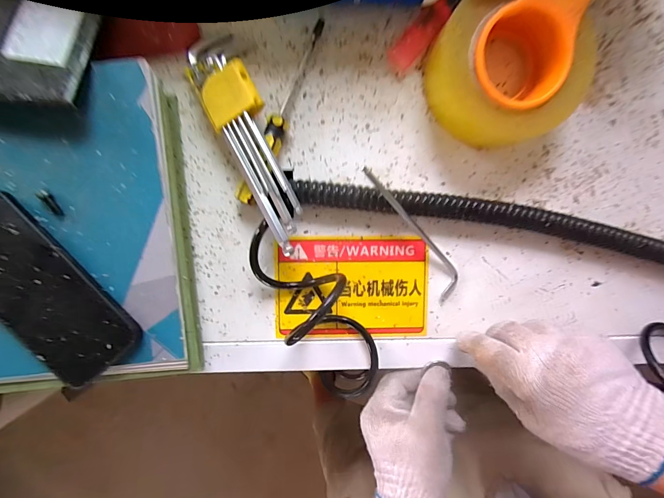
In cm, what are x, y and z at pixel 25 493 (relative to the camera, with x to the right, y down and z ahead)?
(-99.3, 79.3, 115.6)

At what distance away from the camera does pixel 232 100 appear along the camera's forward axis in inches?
11.89

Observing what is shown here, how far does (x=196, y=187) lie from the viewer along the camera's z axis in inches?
13.28

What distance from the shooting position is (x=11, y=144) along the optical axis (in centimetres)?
28.8

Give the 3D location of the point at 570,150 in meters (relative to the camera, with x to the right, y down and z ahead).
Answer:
(0.234, -0.096, 0.349)

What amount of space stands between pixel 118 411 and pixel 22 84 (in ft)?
4.258

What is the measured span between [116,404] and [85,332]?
3.849 feet

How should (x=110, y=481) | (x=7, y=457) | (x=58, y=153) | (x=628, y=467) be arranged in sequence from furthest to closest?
(x=110, y=481) > (x=7, y=457) > (x=58, y=153) > (x=628, y=467)

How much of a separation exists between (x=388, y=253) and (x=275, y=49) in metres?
0.218

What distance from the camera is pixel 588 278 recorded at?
361mm

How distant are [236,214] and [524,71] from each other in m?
0.299

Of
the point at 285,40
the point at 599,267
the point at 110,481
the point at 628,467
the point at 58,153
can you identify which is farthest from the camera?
the point at 110,481

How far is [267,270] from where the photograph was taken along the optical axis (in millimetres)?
341

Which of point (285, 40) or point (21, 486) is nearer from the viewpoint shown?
point (285, 40)

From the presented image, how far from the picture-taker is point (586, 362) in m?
0.267

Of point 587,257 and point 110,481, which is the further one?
point 110,481

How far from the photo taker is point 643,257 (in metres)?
0.350

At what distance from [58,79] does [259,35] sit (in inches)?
6.48

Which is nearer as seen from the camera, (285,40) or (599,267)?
(285,40)

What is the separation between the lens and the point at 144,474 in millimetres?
1337

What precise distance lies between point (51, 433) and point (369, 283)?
1.387 m

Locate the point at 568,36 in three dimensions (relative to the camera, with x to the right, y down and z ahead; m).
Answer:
(0.189, -0.169, 0.285)

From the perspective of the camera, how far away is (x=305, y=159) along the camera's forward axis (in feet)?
1.109
